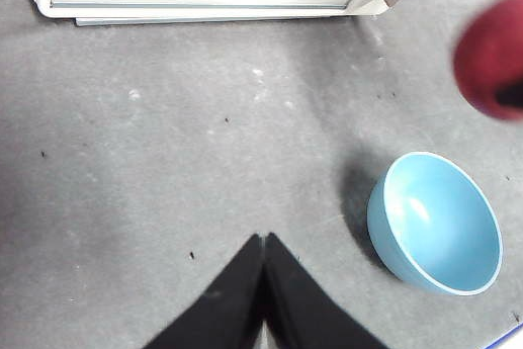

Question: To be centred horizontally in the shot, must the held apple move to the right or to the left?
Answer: left

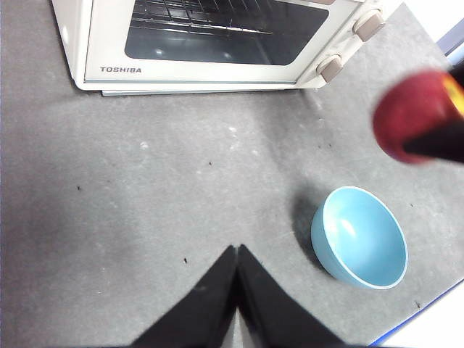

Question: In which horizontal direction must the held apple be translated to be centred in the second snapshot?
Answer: left

